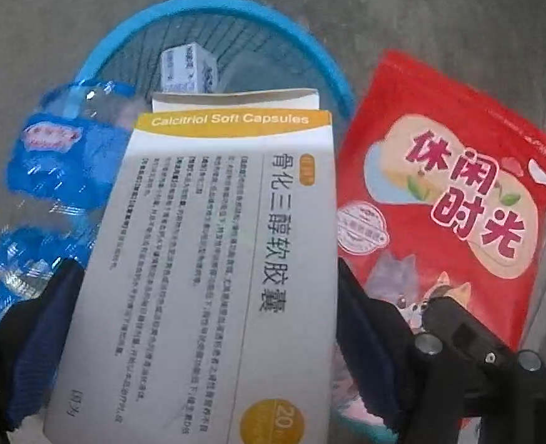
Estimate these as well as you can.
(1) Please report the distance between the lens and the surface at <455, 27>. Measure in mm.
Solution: About 774 mm.
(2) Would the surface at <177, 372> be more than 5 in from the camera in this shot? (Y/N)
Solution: N.
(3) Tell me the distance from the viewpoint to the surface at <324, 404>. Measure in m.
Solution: About 0.078 m.
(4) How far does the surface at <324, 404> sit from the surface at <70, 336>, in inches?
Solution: About 2.4 in.
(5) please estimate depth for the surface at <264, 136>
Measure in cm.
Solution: About 11.3 cm.
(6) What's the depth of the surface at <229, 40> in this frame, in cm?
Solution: About 28.5 cm.
